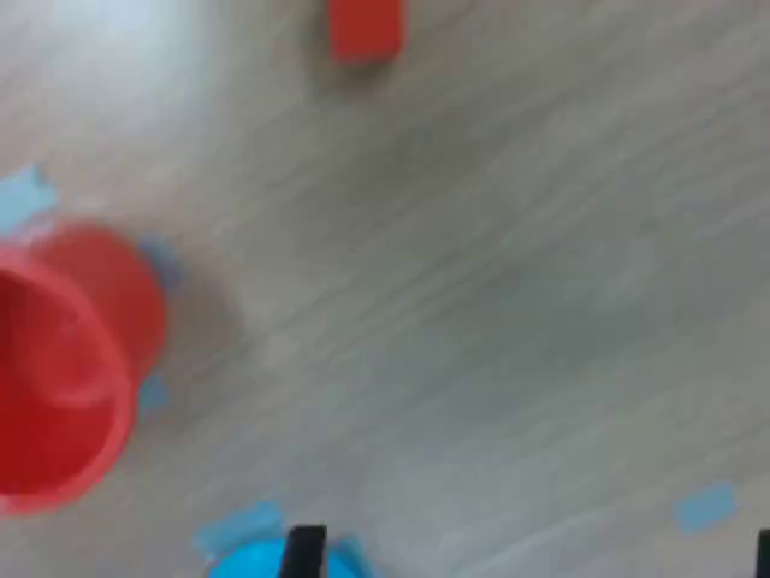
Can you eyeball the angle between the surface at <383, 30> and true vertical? 87 degrees
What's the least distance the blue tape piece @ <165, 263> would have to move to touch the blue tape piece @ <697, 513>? 253 mm
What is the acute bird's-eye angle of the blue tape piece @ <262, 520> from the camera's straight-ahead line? 71 degrees
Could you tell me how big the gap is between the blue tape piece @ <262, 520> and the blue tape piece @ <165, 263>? 112 mm
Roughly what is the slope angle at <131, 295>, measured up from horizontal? 86 degrees
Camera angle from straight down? 19 degrees
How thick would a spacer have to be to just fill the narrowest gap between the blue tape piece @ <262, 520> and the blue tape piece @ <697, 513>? 188 mm
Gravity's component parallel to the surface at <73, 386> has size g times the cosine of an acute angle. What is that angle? 79 degrees
